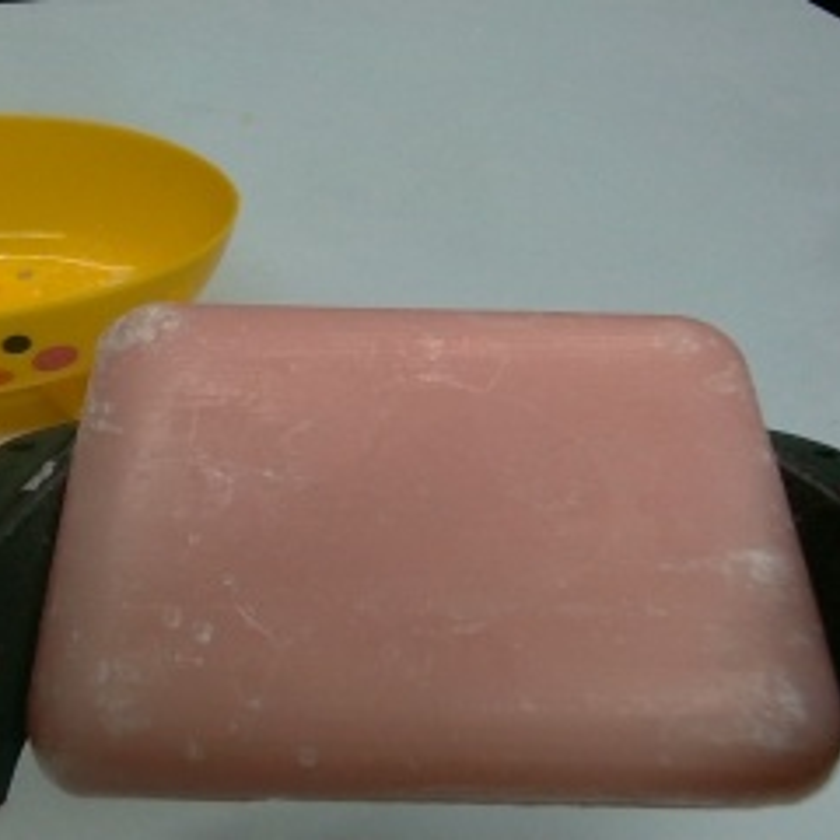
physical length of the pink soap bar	2.9 inches
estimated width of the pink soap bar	2.0 inches
